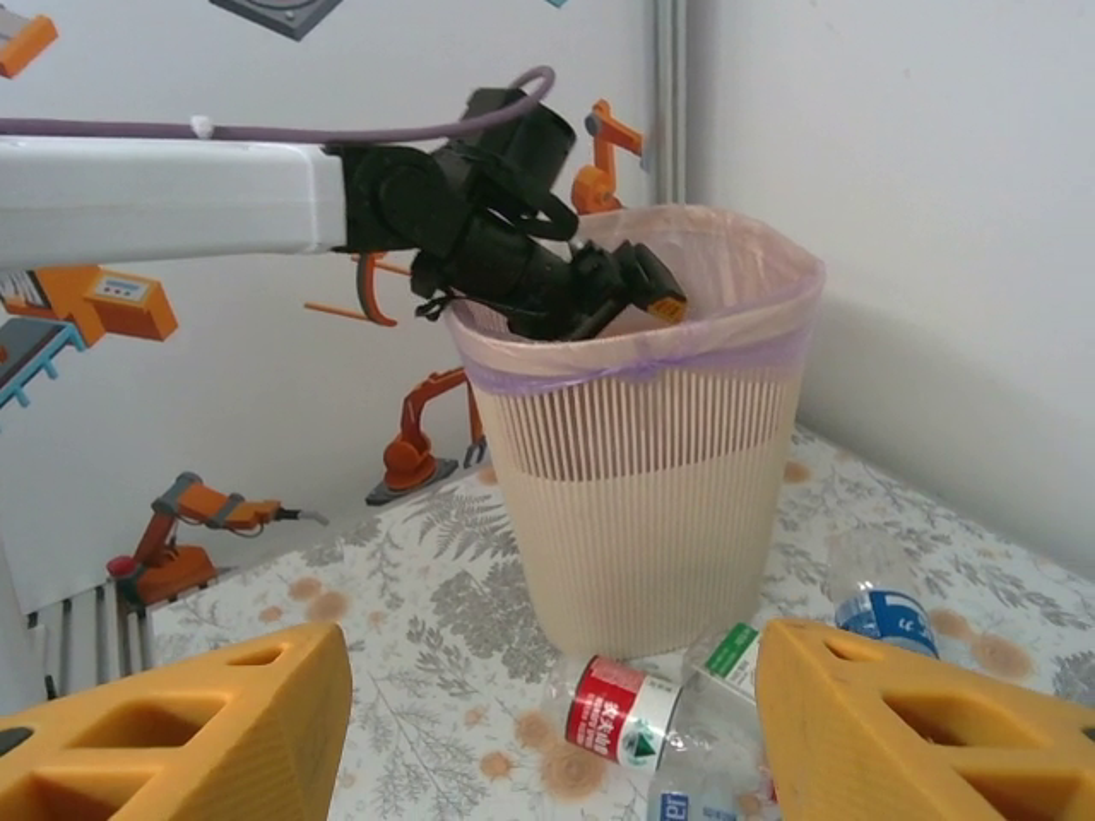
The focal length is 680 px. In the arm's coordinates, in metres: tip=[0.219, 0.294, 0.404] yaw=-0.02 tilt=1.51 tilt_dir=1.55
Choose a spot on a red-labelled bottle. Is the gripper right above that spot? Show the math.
Red-labelled bottle: at (616, 705)
Going straight down, the gripper lands: below the picture
Gap right in the picture ≈ 0.016 m
Gap up in the picture ≈ 0.223 m
Picture right, in the arm's axes = (cos(yaw), sin(yaw)) = (cos(-0.02), sin(-0.02)) = (1.000, -0.020)
Picture up, in the arm's axes = (-sin(yaw), cos(yaw)) = (0.020, 1.000)
Move = gap right × picture right + gap up × picture up = 0.016 × (1.000, -0.020) + 0.223 × (0.020, 1.000) = (0.020, 0.223) m
Target = tip + move = (0.219, 0.294) + (0.020, 0.223) = (0.239, 0.517) m
Length of the move = √(0.020² + 0.223²) = 0.224 m
Lined up (within 0.02 m)? 0.224 ≥ 0.02, so no
